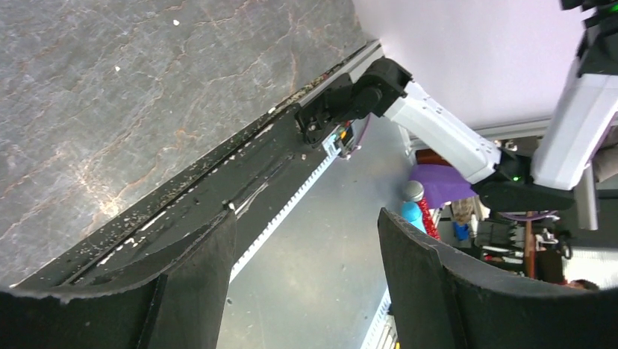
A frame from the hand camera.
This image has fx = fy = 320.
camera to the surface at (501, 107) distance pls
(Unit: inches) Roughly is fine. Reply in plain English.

From the lens, the surface at (501, 107) is about 29in away.

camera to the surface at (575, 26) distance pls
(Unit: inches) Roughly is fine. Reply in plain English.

From the lens, the surface at (575, 26) is about 23in away.

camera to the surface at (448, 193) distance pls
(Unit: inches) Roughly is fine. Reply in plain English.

From the lens, the surface at (448, 193) is about 32in away.

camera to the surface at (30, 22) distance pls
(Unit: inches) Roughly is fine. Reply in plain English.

From the lens, the surface at (30, 22) is about 11in away.

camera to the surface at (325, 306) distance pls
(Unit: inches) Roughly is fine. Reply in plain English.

From the lens, the surface at (325, 306) is about 22in away.

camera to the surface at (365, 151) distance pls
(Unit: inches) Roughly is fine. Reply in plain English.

From the lens, the surface at (365, 151) is about 28in away.

